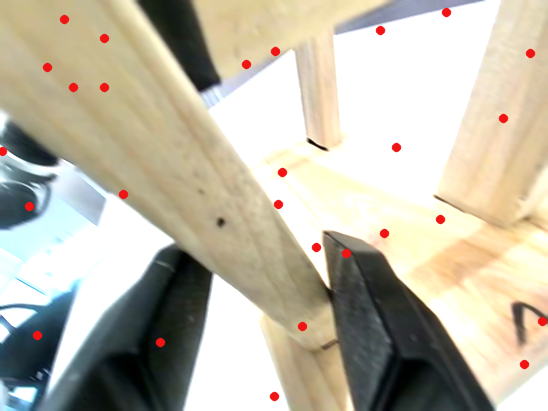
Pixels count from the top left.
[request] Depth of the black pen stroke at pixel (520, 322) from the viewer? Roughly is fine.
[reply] approx. 9 cm
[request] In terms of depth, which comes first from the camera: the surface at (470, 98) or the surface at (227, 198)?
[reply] the surface at (227, 198)
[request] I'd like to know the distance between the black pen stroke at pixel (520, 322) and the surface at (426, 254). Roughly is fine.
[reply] approx. 4 cm
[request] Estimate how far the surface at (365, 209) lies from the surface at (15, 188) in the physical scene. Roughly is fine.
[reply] approx. 36 cm
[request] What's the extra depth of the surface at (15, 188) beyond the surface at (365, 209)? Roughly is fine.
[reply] approx. 12 cm
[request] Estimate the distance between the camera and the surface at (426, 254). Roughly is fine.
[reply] approx. 12 cm
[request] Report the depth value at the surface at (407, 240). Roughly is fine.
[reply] approx. 13 cm
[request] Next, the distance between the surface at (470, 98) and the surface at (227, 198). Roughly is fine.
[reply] approx. 12 cm
